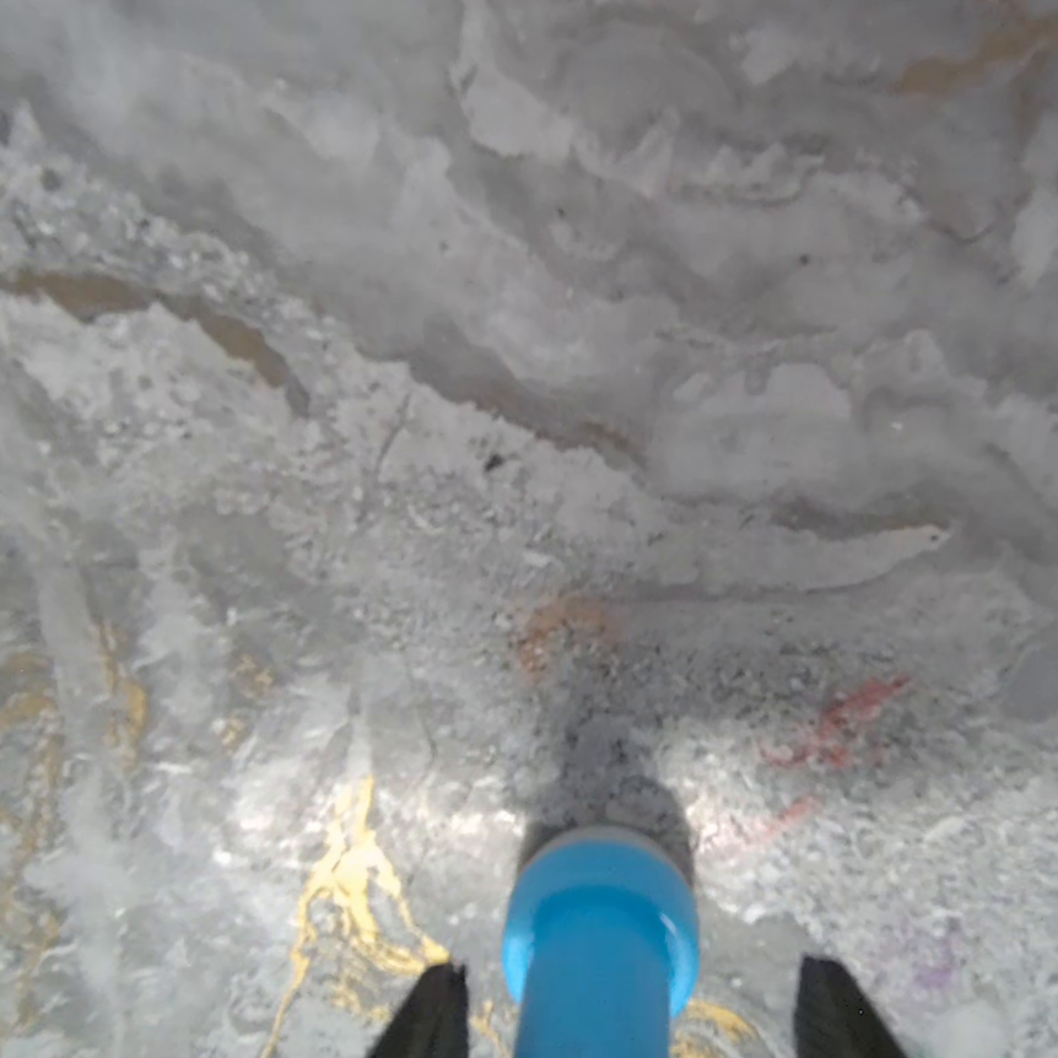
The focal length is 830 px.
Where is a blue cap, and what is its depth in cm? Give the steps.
Position in the image: (605, 919)
Edge pixels: (521, 1013), (676, 1013)
Size in the image = 676 - 521 = 155 px
Real size: about 1.8 cm
Depth = focal length * real size / size in the image = 830 * 1.8 / 155 = 9.6 cm
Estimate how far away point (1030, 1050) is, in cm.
12.4
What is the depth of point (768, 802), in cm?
11.3
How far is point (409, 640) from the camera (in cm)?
10.8
